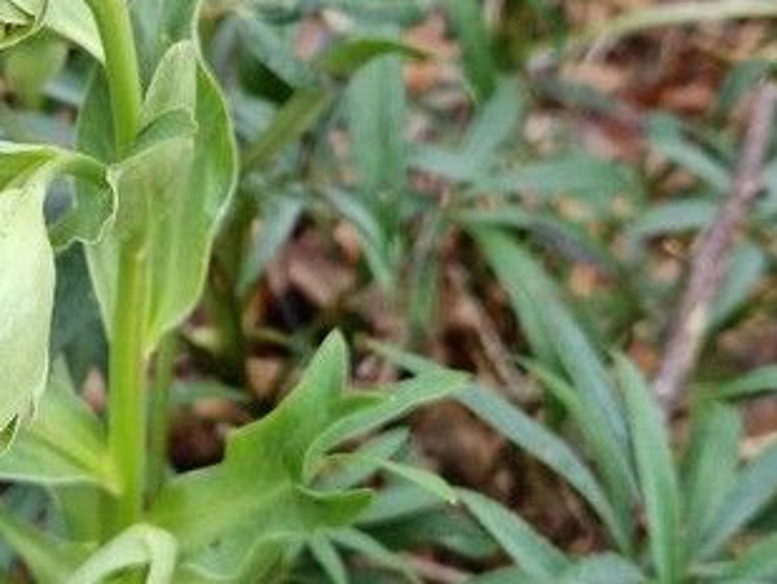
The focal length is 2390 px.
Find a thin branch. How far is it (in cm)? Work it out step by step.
Pixel: (715, 252)
Opposite edges: (662, 409), (775, 84)
Apparent span = √((775 − 662)² + (409 − 84)²) = 344 px
True span ≈ 9.7 cm
Depth = focal length × true span ÷ apparent span = 2390 × 9.7 ÷ 344 = 67.4 cm
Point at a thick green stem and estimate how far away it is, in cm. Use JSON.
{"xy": [129, 255], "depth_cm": 53.4}
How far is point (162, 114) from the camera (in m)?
0.489
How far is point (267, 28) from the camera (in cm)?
63.5
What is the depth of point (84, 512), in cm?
60.3
